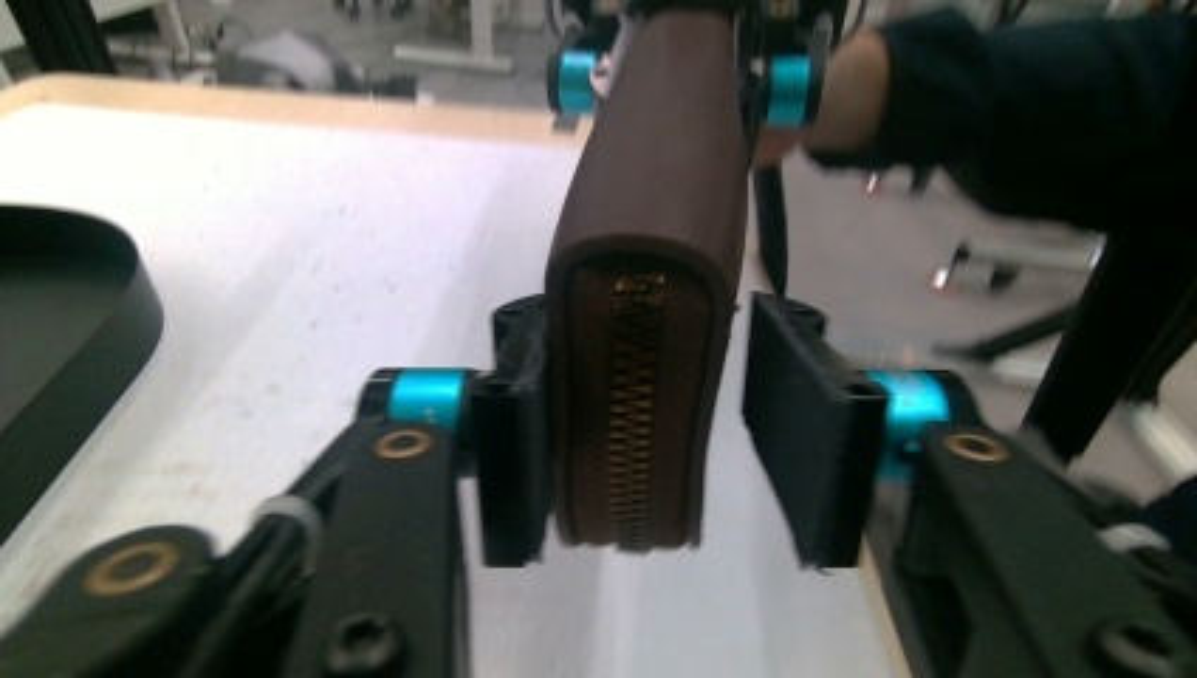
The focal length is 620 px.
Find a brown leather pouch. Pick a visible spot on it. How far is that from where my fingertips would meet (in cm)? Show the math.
Where the fingertips would meet: at (651, 379), depth ≈ 11.4 cm
Brown leather pouch: at (642, 278), depth ≈ 8.6 cm
Forward = object depth - fingertip depth = 8.6 - 11.4 = -2.8 cm
Right of the fingertips ≈ -0.4 cm
Down from the fingertips ≈ -1.6 cm
Total distance = √(forward² + right² + down²) = √((-2.8)² + (-0.4)² + (-1.6)²) = 3.2 cm
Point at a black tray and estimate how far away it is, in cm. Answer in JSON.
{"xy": [80, 309], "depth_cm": 27.6}
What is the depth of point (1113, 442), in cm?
132.3
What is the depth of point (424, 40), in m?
2.67
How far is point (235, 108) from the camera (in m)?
0.49
